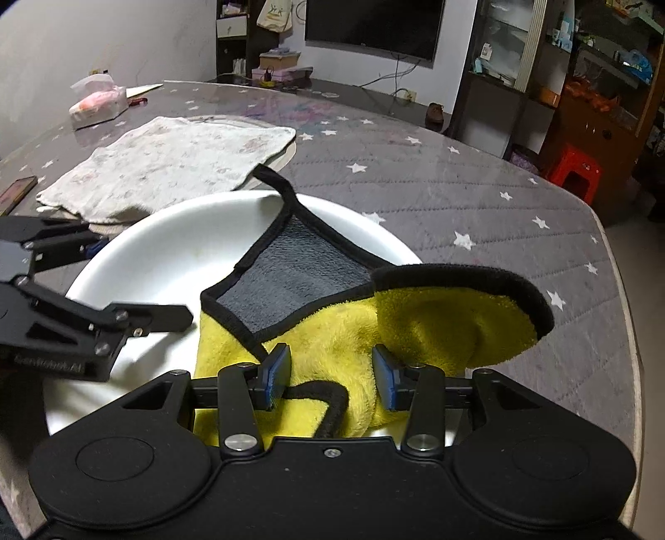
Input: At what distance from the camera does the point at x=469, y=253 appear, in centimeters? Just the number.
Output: 25.7
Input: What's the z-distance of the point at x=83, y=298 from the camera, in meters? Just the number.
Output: 0.142
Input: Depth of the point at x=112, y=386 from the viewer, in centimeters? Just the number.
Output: 13.3
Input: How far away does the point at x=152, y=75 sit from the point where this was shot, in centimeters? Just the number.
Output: 162.4
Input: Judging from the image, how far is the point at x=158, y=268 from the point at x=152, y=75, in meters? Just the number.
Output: 2.362
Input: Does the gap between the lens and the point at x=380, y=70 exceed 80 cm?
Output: yes
